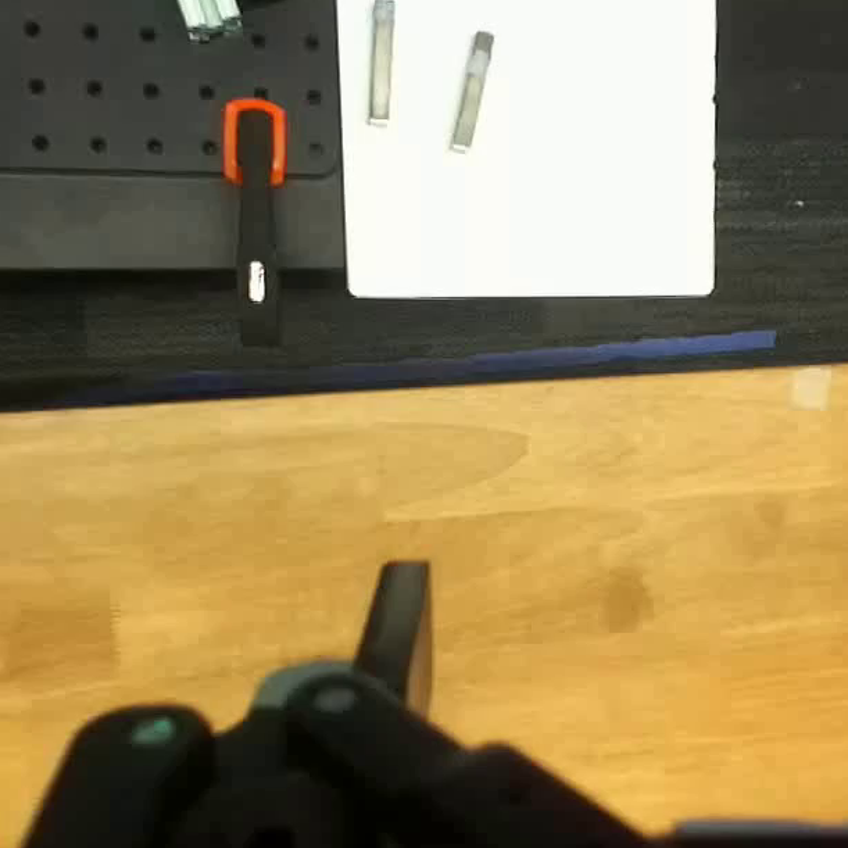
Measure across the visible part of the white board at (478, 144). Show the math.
Actual size ≈ 23.7 cm
Edges: (342, 144), (715, 144)
Apparent size = 715 - 342 = 373 px
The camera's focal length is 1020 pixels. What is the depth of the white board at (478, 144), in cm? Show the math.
Depth = focal length × actual size / apparent size = 1020 × 23.7 / 373 = 64.8 cm
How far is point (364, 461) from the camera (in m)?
0.553
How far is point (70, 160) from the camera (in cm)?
55.0
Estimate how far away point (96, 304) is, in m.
1.307
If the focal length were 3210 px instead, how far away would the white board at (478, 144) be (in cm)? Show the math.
Depth = focal length × actual size / apparent size = 3210 × 23.7 / 373 = 204.0 cm
